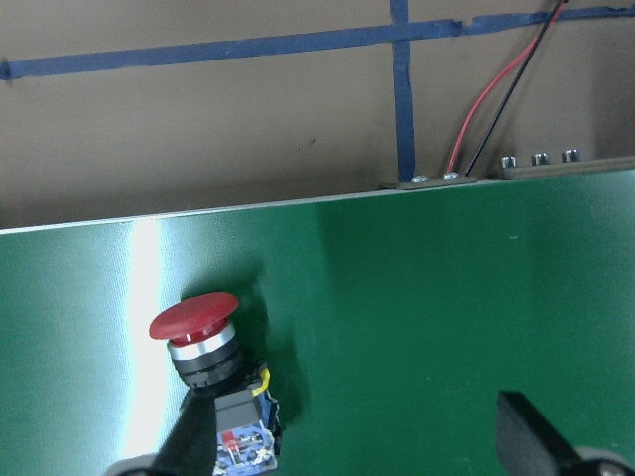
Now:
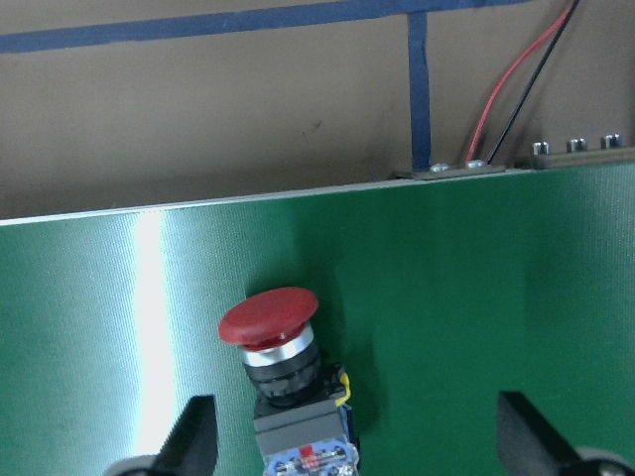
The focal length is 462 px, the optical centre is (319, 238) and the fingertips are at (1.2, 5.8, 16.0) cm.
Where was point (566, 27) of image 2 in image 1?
[534, 53]
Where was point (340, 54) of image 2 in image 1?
[332, 77]
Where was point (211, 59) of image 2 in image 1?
[216, 82]
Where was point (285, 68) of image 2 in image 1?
[282, 90]
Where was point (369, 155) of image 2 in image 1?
[359, 168]
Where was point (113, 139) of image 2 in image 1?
[124, 154]
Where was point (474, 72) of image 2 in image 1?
[453, 94]
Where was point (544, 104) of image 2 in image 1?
[516, 122]
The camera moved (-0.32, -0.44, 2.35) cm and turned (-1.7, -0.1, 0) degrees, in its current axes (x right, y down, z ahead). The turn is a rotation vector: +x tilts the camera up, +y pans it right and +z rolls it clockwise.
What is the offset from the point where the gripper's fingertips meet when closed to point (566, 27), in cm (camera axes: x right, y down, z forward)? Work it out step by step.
Match in image 1: (534, 53)
Lens distortion: small
Without the rotation = (534, 53) rotated by (1.7, 0.1, 0) degrees = (538, 37)
Shift in x = 538 − 566 = -28 px
Pixels from centre = 538 − 319 = 219 px
Depth = (focal length × move right − pixels from centre × move ahead) / shift = (462 × (-0.32) − 219 × 2.35) / (-28) = (-147.84 − 514.65) / (-28) = -662.49 / (-28) = 23.7 cm
Right of the camera = (x − centre x) × depth / focal length = (566 − 319) × 23.7 / 462 = 12.7 cm
Down from the camera = (y − centre y) × depth / focal length = (27 − 238) × 23.7 / 462 = -10.8 cm
Offset = (right, down, depth) − fingertips = (12.7, -10.8, 23.7) − (1.2, 5.8, 16.0) = (11.5, -16.6, 7.7) cm
Would closing now pinch that exact spot? no
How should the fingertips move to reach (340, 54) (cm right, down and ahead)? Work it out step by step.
Match in image 1: (332, 77)
Lens distortion: small
Without the rotation = (332, 77) rotated by (1.7, 0.1, 0) degrees = (333, 61)
Shift in x = 333 − 340 = -7 px, too small to triangulate
Depth ≈ 24.4 cm
Right of the camera = (x − centre x) × depth / focal length = (340 − 319) × 24.4 / 462 = 1.1 cm
Down from the camera = (y − centre y) × depth / focal length = (54 − 238) × 24.4 / 462 = -9.7 cm
Offset = (right, down, depth) − fingertips = (1.1, -9.7, 24.4) − (1.2, 5.8, 16.0) = (-0.1, -15.5, 8.4) cm
Would closing now pinch that exact spot? no
